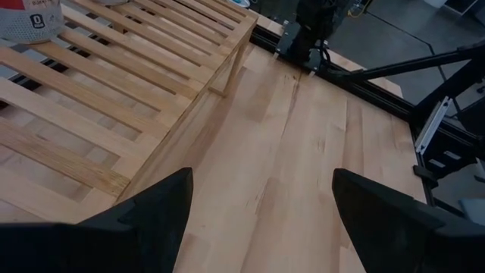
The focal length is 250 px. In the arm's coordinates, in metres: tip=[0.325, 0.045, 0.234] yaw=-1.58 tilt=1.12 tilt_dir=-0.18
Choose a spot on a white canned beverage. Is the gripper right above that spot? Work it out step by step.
White canned beverage: pixel (31, 17)
Spot straight below the gripper: below the image
Gap right in the image ≈ -0.169 m
Gap up in the image ≈ 0.133 m
Image right, in the arm's axes = (cos(yaw), sin(yaw)) = (cos(-1.58), sin(-1.58)) = (-0.009, -1.000)
Image up, in the arm's axes = (-sin(yaw), cos(yaw)) = (1.000, -0.009)
Move = gap right * image right + gap up * image up = -0.169 * (-0.009, -1.000) + 0.133 * (1.000, -0.009) = (0.135, 0.168) m
Goal = tip + move = (0.325, 0.045) + (0.135, 0.168) = (0.460, 0.213) m
Length of the move = sqrt(0.135^2 + 0.168^2) = 0.216 m
Lined up (within 0.02 m)? 0.216 >= 0.02, so no
